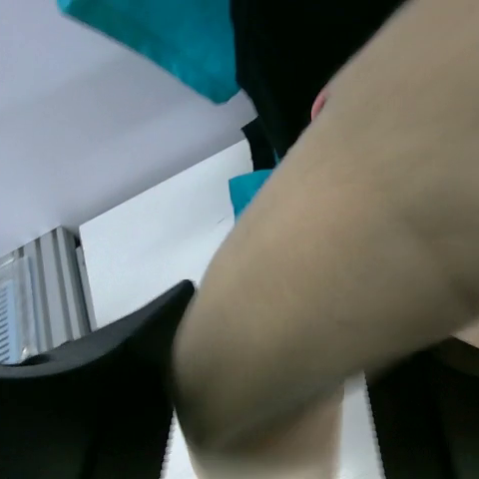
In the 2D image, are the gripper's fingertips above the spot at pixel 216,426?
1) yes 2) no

1) yes

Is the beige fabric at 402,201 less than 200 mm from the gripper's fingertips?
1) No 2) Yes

2) Yes

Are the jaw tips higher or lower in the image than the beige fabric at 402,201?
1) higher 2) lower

2) lower

